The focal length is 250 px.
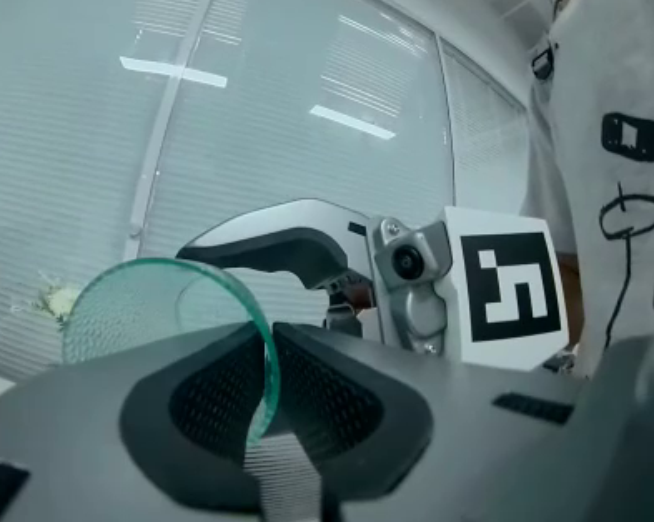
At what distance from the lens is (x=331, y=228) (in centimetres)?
14.9

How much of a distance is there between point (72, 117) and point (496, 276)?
2.718ft

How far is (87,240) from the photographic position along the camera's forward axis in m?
0.42

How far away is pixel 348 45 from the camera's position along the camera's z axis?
2.434ft

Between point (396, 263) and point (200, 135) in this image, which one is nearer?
point (396, 263)

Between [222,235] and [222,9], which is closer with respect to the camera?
[222,235]

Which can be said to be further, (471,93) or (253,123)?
(471,93)

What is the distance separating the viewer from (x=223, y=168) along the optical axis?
1.875 feet

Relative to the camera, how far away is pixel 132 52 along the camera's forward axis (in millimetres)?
398

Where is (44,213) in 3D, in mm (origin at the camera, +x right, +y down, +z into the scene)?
(-660, -76, 356)

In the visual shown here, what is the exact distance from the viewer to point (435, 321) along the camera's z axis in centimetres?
13.3

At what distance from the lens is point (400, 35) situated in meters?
0.88

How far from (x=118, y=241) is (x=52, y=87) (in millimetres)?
490

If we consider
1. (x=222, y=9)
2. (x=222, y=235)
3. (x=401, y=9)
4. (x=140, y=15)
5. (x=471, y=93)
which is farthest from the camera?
(x=471, y=93)

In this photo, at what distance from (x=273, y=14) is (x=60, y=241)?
97.6cm

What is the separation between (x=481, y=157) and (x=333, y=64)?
89.2cm

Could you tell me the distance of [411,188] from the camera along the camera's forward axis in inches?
35.24

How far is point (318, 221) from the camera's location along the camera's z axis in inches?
5.82

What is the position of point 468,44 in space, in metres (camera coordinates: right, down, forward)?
(0.967, -1.257, 1.150)

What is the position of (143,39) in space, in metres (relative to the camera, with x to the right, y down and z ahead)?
(-0.496, -0.620, 0.405)

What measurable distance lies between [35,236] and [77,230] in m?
0.12

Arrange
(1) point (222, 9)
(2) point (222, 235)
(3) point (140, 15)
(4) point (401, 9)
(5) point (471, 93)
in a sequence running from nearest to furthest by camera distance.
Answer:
(2) point (222, 235)
(3) point (140, 15)
(1) point (222, 9)
(4) point (401, 9)
(5) point (471, 93)

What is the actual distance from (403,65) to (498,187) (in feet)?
2.65
